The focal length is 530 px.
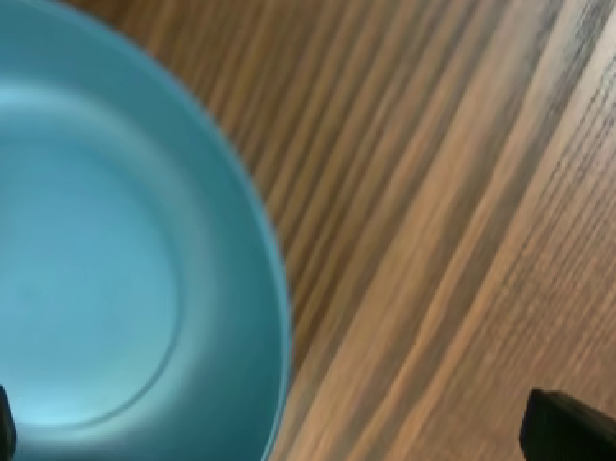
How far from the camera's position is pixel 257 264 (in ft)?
0.59

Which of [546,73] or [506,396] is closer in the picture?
[546,73]

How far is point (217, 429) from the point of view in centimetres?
19.4

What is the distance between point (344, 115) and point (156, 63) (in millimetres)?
68

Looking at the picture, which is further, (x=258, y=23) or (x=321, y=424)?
(x=321, y=424)

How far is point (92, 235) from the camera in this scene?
0.632 ft

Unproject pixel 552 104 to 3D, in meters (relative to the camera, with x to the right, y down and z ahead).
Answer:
(0.082, -0.043, 0.183)

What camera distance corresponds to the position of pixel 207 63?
0.596 ft

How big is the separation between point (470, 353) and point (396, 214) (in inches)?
2.31

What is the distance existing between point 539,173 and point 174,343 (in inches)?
5.69

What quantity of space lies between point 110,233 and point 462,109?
0.434ft

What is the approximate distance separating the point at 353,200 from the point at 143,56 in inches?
3.36

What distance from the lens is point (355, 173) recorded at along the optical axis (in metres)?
0.19

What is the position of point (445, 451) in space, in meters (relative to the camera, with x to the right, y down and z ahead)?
(0.052, 0.084, 0.206)

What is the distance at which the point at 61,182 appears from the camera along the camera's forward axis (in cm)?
18.9

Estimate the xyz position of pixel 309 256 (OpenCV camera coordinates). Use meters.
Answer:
(0.000, 0.009, 0.193)

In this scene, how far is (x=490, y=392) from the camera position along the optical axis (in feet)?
0.66

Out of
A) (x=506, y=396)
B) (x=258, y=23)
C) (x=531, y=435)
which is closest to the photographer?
(x=531, y=435)

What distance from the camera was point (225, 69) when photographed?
7.17 inches

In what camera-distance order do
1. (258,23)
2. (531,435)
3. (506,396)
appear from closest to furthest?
(531,435)
(258,23)
(506,396)

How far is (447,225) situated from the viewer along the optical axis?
0.19 m

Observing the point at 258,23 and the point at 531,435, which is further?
the point at 258,23

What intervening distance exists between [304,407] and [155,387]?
0.06 meters
